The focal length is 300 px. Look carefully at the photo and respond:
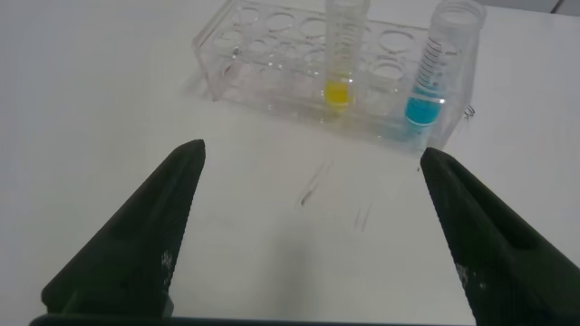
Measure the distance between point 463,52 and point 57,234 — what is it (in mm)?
363

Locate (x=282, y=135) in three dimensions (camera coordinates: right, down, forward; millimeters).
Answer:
(-6, -32, 302)

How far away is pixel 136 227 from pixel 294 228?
0.174m

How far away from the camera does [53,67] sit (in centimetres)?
38.5

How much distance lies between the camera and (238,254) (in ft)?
0.796

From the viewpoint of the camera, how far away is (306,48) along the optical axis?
31.9 centimetres

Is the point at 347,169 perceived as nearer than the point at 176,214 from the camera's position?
No

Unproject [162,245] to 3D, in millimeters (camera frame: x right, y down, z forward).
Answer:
(-39, 25, 92)

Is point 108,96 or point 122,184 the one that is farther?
point 108,96

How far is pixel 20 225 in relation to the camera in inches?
10.62

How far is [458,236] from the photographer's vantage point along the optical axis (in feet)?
0.304

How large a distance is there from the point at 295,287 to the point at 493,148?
22.0 cm

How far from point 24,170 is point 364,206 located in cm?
34.4

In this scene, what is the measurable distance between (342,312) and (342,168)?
123 millimetres

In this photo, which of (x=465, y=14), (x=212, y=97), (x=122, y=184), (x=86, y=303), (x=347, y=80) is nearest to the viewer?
(x=86, y=303)

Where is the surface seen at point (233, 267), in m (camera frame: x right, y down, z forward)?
(-0.044, 0.082, 0.238)

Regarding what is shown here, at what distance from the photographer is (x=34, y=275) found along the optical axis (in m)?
0.245

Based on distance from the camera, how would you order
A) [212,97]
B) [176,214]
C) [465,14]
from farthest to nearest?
[212,97] > [465,14] > [176,214]

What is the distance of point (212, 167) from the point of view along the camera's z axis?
11.36 inches

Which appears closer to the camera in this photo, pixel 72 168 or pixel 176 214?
pixel 176 214

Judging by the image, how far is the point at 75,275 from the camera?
0.074 m

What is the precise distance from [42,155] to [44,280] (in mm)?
139

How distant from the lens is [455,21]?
192 mm
